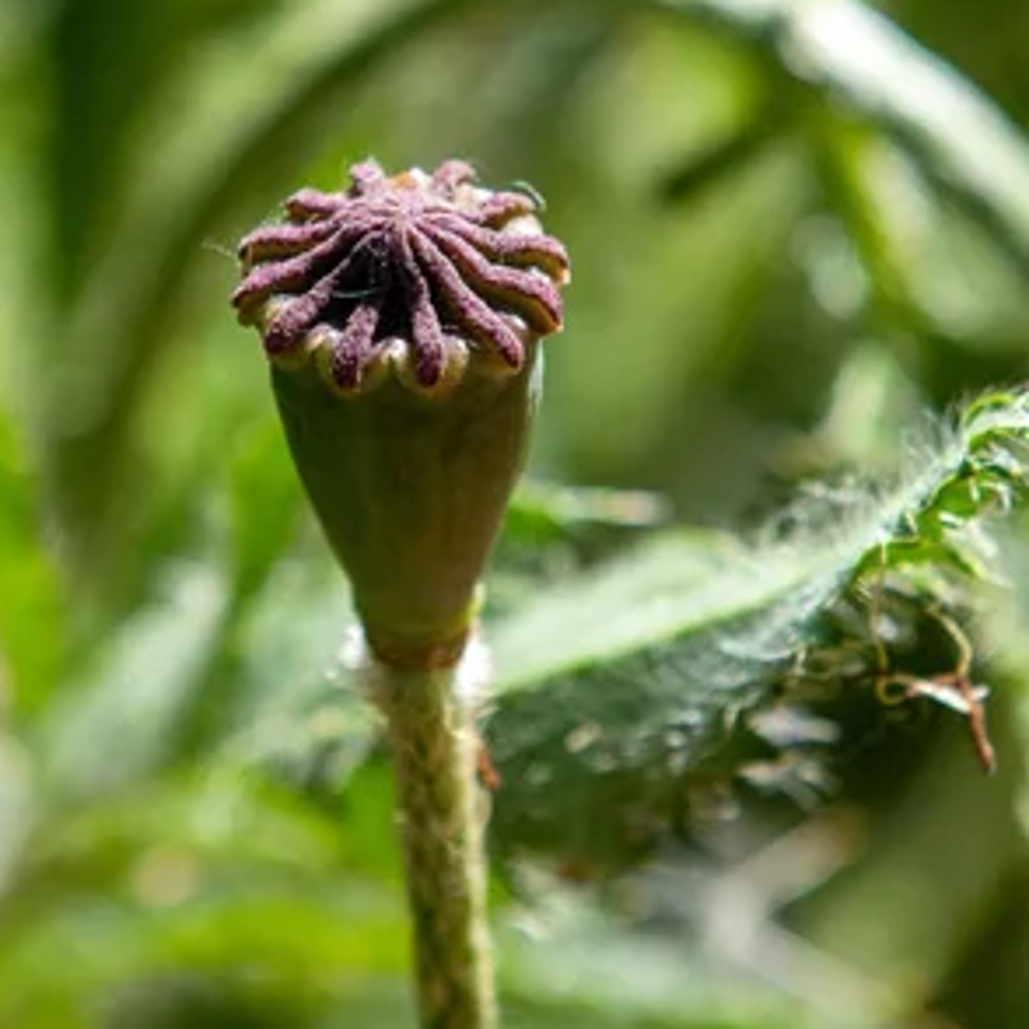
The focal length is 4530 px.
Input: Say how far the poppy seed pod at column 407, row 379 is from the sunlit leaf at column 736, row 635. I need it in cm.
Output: 4
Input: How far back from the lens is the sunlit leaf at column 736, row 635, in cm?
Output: 27
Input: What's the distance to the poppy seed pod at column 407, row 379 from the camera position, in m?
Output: 0.24
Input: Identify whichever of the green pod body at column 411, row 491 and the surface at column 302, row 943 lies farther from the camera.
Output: surface at column 302, row 943
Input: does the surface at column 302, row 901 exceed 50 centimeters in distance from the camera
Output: no
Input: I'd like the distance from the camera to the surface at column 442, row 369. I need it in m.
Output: 0.23
